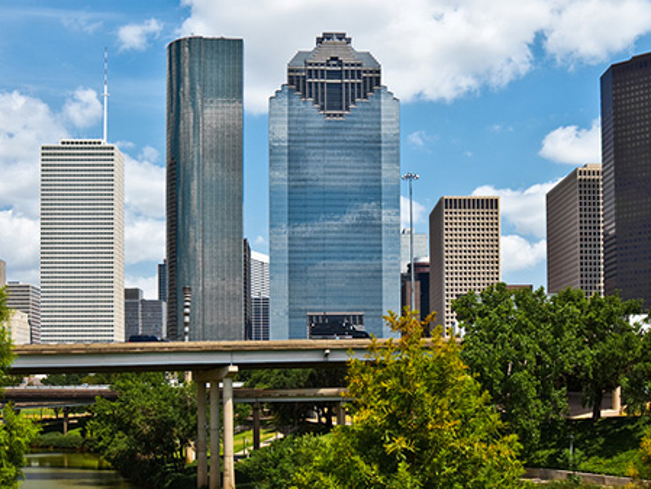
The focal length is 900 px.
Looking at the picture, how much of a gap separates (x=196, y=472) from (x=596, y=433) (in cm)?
2959

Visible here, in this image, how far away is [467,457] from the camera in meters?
19.4

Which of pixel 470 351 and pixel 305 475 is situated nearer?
pixel 305 475

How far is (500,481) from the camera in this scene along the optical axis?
20422 mm

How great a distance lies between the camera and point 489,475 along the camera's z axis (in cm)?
2016

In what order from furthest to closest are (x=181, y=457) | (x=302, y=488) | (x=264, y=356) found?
(x=181, y=457)
(x=264, y=356)
(x=302, y=488)

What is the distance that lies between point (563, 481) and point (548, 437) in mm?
9087

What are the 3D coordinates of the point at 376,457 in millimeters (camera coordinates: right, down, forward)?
(1131, 4708, 19953)

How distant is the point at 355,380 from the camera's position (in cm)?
2020

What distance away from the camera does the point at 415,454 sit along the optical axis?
64.7 feet

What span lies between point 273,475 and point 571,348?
2000 cm

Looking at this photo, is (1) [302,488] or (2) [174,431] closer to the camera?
(1) [302,488]

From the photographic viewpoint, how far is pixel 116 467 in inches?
3114

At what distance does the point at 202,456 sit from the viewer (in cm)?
6477

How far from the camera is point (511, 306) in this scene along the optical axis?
184 ft

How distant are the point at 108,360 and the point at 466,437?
44.0 m

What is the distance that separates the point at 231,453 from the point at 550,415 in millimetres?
21534

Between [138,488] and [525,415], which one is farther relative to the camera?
[138,488]

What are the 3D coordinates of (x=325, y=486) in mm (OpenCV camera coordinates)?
(13, 5319, 19917)

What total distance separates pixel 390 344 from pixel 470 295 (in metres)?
39.9

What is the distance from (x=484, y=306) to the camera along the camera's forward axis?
186ft

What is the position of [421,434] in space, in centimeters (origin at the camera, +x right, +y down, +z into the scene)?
(206, 407, 1931)

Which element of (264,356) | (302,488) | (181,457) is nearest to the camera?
(302,488)
